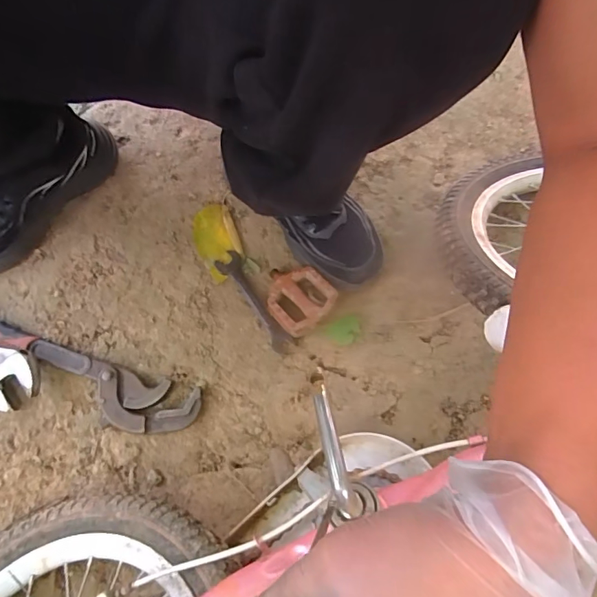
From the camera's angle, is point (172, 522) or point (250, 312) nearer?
point (172, 522)

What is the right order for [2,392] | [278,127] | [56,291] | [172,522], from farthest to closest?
[56,291] > [2,392] > [172,522] > [278,127]

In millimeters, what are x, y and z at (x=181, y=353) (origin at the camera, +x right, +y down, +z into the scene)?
(-143, 67, 537)

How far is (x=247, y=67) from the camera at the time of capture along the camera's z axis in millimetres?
233

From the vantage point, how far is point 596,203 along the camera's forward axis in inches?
8.15

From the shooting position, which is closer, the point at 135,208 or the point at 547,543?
the point at 547,543

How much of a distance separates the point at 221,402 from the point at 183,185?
12.19 inches

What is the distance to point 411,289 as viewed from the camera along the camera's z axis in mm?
573

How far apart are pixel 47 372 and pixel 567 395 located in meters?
0.54

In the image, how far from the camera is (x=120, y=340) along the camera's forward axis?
0.54 meters

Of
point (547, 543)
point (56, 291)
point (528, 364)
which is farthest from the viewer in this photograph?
point (56, 291)

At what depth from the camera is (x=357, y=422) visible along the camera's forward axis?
1.686ft

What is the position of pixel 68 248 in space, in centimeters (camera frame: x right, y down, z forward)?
(-30.6, -6.6, 58.4)

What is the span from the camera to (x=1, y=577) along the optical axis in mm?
422

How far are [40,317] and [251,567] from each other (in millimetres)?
397

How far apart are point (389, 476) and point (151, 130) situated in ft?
1.86

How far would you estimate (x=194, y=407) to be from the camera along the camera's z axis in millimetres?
503

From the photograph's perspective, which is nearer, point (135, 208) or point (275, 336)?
point (275, 336)

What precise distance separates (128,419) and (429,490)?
0.32 metres

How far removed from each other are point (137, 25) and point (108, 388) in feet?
1.21

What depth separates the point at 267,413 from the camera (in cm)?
51.5

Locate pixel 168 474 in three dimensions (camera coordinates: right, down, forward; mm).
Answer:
(-145, 198, 492)

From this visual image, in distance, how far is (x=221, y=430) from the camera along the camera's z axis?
0.51 metres
